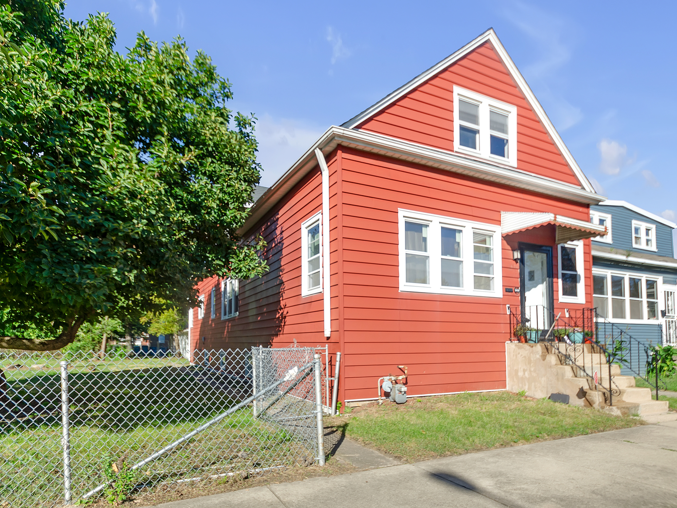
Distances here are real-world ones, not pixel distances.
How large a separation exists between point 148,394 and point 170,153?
523 centimetres

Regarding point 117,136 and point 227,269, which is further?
point 227,269

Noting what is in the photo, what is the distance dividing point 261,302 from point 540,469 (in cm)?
924

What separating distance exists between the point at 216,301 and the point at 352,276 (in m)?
12.5

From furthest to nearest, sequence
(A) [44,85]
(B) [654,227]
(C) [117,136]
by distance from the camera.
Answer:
(B) [654,227]
(C) [117,136]
(A) [44,85]

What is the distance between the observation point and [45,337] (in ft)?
40.8

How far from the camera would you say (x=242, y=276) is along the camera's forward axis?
1136cm

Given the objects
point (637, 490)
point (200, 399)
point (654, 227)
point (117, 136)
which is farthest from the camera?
point (654, 227)

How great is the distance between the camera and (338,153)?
8987 mm

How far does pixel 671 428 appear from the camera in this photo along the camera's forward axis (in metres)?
7.29

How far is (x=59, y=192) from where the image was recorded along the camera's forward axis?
6483 millimetres

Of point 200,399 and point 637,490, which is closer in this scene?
point 637,490

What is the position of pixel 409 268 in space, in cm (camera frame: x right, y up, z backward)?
(141, -28, -947)

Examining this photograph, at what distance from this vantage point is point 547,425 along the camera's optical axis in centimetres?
717

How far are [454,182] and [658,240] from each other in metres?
16.5

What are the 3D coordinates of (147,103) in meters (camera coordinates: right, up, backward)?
(-3.88, 3.06, -9.90)

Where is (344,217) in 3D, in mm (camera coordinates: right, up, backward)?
(112, 670, -8844)

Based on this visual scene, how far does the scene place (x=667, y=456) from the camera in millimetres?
5702

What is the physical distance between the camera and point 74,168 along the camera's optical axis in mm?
7341

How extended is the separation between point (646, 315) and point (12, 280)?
19619mm

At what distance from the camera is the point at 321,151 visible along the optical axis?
9448 millimetres

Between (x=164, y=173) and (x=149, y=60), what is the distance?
103 inches

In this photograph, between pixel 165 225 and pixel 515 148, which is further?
pixel 515 148
